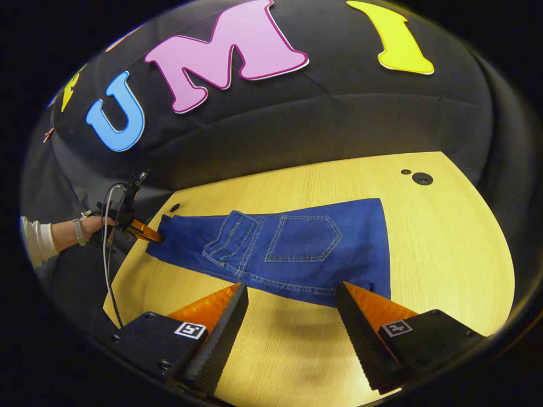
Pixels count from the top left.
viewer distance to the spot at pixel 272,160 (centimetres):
53.4
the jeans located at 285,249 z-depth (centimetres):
32.9
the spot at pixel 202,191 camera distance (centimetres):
65.5
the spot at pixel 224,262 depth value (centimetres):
34.9
